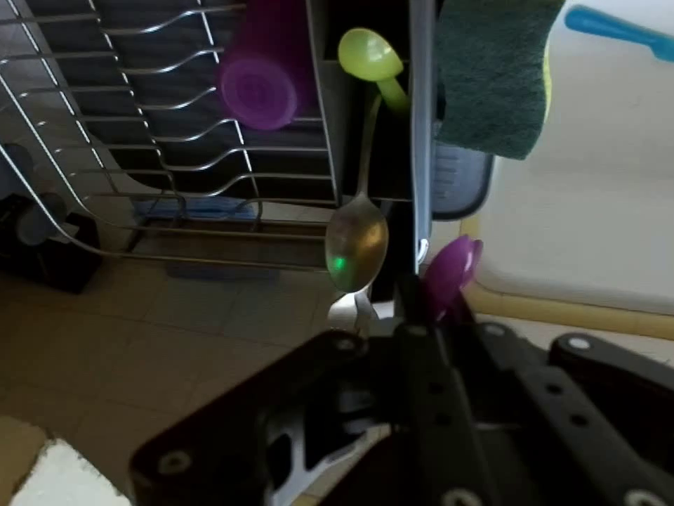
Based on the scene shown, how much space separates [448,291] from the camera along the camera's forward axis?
15.1 centimetres

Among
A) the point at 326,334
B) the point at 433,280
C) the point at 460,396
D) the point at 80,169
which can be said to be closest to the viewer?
the point at 460,396

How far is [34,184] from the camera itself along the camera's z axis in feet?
1.52

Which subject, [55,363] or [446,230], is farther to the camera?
[55,363]

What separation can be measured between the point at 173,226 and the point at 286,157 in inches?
5.79

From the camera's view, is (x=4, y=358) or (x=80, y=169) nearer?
(x=80, y=169)

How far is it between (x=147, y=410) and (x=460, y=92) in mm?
474

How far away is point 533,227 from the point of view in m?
0.72

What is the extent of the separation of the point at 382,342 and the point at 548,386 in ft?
0.14

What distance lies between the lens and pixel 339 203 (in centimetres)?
34.7

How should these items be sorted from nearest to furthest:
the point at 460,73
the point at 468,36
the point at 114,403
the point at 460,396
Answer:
the point at 460,396 < the point at 468,36 < the point at 460,73 < the point at 114,403

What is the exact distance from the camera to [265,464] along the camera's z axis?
0.286 feet

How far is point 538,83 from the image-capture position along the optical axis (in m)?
0.34

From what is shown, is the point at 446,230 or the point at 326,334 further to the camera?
the point at 446,230

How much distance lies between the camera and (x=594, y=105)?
0.59 m

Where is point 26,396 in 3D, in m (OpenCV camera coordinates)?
(-0.368, 0.169, 0.603)

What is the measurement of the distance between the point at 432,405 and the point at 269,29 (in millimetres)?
286

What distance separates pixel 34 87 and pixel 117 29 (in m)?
0.11

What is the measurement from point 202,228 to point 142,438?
245mm

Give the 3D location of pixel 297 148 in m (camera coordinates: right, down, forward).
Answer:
(-0.035, -0.090, 0.446)

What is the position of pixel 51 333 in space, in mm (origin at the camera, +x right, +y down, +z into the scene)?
(-364, 103, 652)

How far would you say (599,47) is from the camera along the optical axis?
0.55m

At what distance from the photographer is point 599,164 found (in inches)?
25.41
